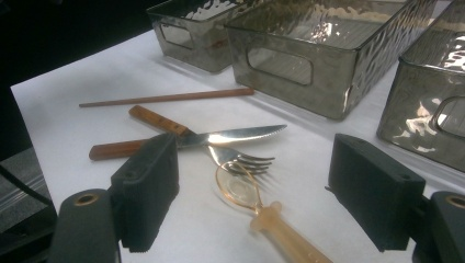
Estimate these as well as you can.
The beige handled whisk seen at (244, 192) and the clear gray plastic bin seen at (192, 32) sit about 231 mm from each other.
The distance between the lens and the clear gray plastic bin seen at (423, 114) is 172 mm.
